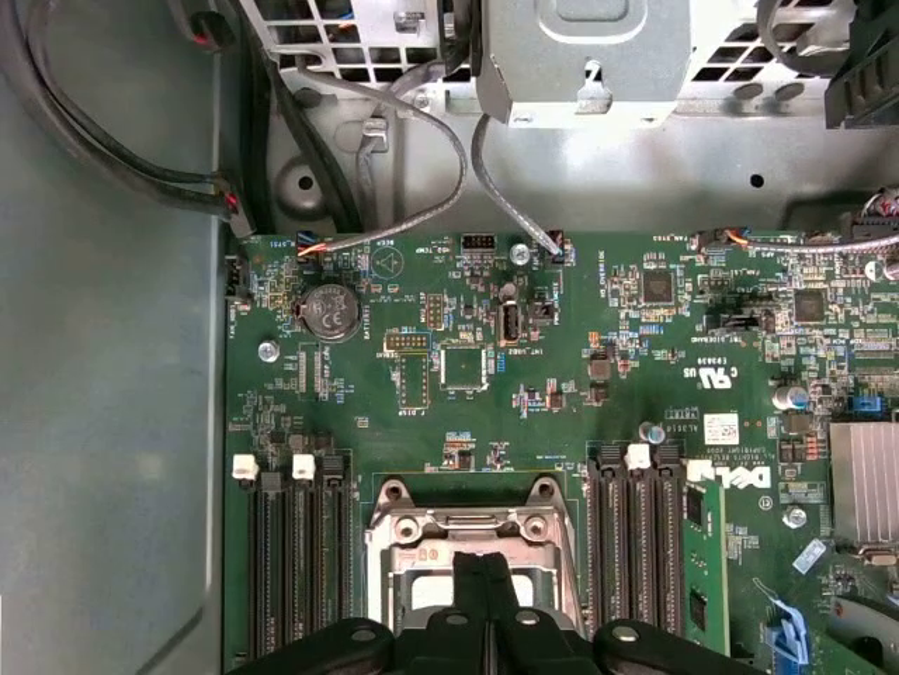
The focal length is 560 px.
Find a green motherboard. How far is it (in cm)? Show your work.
Location: (464, 366)
Opposite edges: (226, 451), (830, 452)
Span in the image = √((830 - 226)² + (452 - 451)²) = 604 px
True span ≈ 22.6 cm
Distance = focal length · true span / span in the image = 560 · 22.6 / 604 = 21.0 cm
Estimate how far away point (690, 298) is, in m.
0.210
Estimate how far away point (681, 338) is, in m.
0.209
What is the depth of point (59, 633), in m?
0.121
